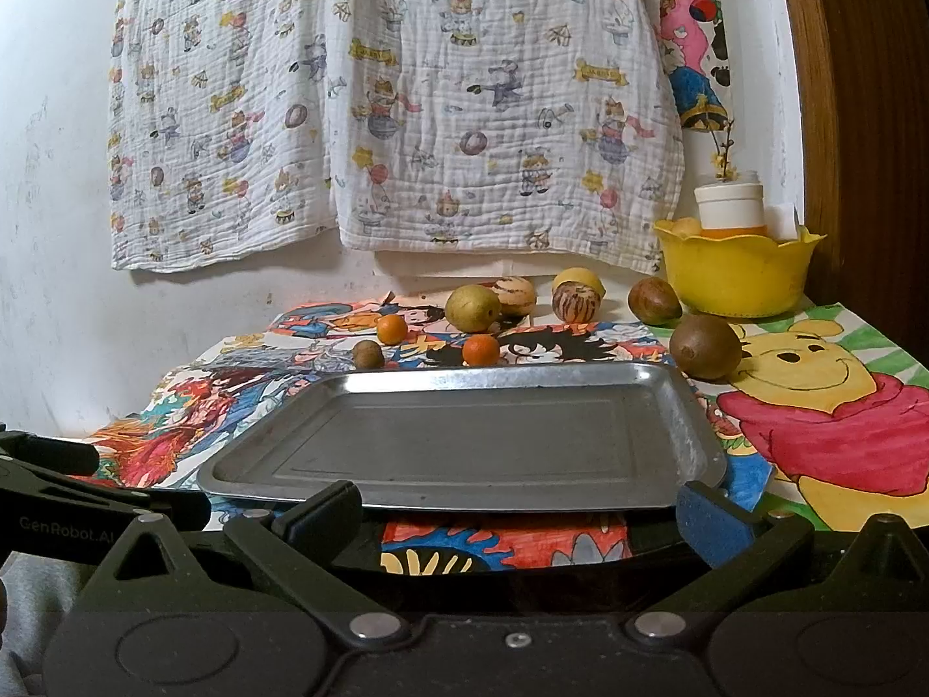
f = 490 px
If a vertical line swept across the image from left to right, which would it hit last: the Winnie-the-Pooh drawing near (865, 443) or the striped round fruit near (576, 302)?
The Winnie-the-Pooh drawing.
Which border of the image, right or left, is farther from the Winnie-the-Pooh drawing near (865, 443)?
Left.
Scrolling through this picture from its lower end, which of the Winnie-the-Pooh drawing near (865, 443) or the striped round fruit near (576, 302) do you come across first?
The Winnie-the-Pooh drawing.
